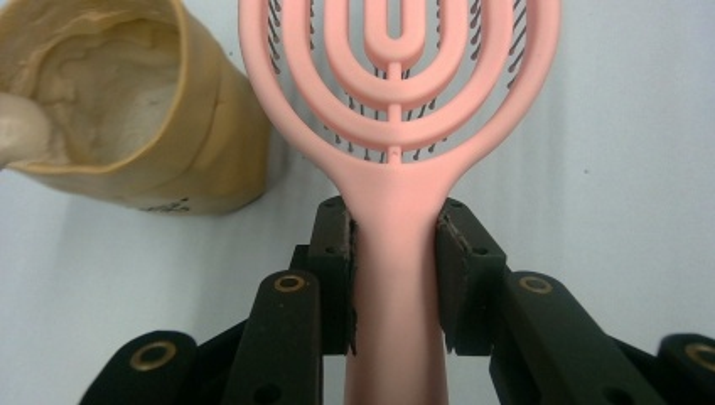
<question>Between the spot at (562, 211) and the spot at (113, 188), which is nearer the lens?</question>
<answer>The spot at (113, 188).</answer>
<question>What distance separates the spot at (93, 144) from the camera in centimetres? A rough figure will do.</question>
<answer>15 centimeters.</answer>
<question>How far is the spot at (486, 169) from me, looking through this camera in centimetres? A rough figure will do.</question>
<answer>16 centimeters.</answer>
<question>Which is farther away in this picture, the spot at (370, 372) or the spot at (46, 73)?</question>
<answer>The spot at (46, 73).</answer>
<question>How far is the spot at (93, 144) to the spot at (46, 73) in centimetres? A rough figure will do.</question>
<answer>3 centimeters.</answer>
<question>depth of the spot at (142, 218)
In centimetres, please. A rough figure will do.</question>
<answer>18 centimeters.</answer>
